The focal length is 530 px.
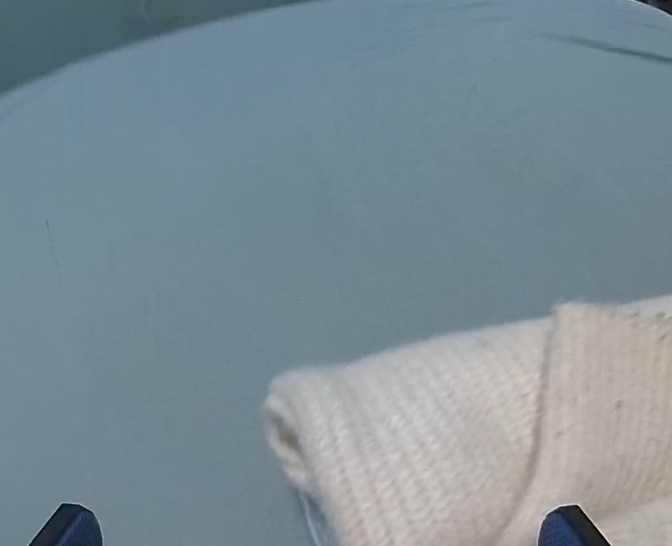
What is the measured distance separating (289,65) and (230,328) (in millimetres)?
357

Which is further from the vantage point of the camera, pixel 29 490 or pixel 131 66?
pixel 131 66

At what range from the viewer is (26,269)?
0.394 meters

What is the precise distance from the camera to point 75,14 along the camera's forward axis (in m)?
1.229

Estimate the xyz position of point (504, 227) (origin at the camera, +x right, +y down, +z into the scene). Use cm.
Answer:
(12.7, -3.7, 38.3)

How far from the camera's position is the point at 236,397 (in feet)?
0.995

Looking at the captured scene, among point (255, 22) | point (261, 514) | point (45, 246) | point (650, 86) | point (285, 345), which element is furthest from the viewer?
point (255, 22)

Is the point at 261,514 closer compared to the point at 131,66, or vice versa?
the point at 261,514

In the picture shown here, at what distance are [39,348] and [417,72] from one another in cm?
45.5

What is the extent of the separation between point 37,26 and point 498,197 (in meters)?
1.428

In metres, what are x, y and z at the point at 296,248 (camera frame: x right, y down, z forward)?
(-0.028, -0.018, 0.374)

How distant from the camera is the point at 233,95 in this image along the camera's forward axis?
525mm

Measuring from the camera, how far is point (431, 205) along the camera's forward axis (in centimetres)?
40.0

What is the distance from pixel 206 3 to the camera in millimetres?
1351

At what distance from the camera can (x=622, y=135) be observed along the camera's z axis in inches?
18.34

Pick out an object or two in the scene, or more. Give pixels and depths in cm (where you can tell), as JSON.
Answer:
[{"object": "light blue bed sheet", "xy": [228, 241], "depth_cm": 38.2}, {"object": "cream ribbed knit hat", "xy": [593, 496]}]

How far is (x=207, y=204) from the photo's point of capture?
1.348ft

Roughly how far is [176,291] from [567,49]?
56.3 centimetres
